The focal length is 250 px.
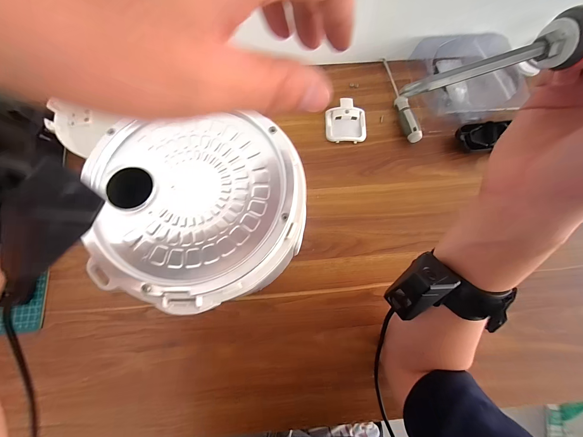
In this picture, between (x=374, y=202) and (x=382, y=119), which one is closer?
(x=374, y=202)

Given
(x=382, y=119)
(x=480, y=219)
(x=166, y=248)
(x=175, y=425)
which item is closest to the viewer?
(x=480, y=219)

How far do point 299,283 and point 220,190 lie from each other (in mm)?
218

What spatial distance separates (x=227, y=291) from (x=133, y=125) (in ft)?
0.59

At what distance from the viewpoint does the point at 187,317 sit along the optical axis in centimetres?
37.3

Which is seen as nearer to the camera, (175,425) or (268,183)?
(268,183)

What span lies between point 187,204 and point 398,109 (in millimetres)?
418

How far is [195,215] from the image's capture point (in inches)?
8.68

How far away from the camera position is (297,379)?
0.36 meters

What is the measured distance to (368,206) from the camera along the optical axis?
419 mm

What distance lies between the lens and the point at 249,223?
0.717ft

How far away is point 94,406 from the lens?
0.34 metres

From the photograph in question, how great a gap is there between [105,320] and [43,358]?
85 millimetres

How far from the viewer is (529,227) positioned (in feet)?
0.55

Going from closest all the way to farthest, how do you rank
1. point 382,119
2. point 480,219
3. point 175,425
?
1. point 480,219
2. point 175,425
3. point 382,119

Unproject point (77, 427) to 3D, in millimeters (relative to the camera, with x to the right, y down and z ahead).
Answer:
(-284, 278, 335)

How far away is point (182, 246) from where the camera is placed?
0.21 meters

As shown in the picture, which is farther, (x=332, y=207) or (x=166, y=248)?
(x=332, y=207)

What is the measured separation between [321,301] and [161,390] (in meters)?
0.25

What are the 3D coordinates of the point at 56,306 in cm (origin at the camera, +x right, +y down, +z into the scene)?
(-35.2, 13.1, 37.7)

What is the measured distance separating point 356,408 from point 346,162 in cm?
37.5

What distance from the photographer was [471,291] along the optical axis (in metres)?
0.21

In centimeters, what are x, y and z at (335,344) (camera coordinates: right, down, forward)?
(6.4, 18.5, 36.9)
